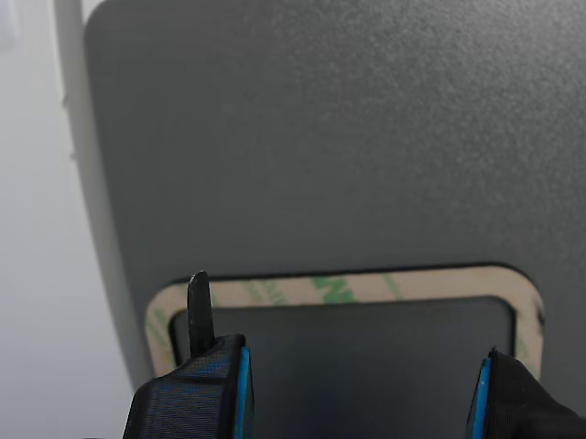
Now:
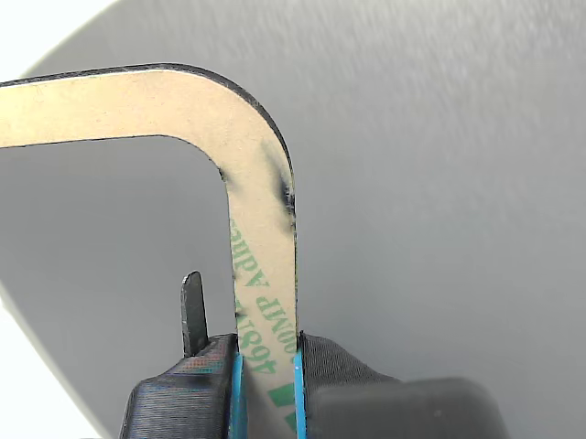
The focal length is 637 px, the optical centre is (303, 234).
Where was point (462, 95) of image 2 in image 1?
out of view
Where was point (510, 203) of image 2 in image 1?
out of view
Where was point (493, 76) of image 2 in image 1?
out of view
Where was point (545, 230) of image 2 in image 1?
out of view
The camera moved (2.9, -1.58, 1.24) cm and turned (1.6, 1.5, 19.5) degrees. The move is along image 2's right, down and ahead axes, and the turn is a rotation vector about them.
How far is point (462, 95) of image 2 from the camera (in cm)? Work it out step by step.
In image 1: out of view, so can't triangulate
Estimated depth ≈ 19.5 cm
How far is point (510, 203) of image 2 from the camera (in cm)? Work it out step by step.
In image 1: out of view, so can't triangulate
Estimated depth ≈ 20.5 cm
